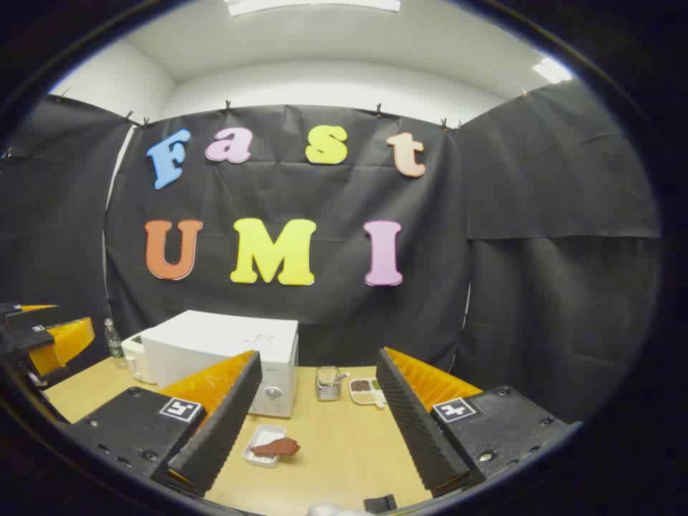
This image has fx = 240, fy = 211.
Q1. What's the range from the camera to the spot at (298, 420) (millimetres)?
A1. 482 millimetres.

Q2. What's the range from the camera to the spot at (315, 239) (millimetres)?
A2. 974 millimetres.

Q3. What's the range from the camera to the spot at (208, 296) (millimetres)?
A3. 876 millimetres.

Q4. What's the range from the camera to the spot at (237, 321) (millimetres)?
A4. 671 millimetres.

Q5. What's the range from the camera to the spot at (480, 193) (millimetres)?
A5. 913 millimetres.

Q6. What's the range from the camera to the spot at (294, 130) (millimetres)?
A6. 934 millimetres.

